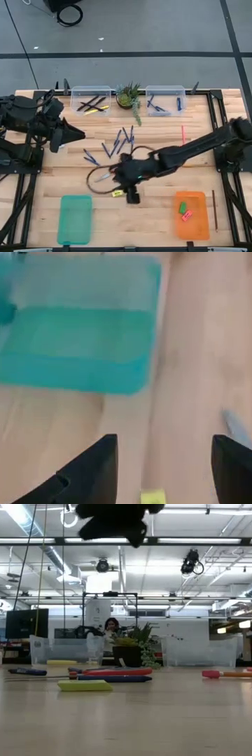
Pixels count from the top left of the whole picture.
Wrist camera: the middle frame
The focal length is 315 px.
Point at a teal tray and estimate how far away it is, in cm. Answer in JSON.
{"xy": [65, 324], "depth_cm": 35.6}
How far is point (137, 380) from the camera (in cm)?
29.1
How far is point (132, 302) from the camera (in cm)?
34.0
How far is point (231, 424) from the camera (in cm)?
28.4
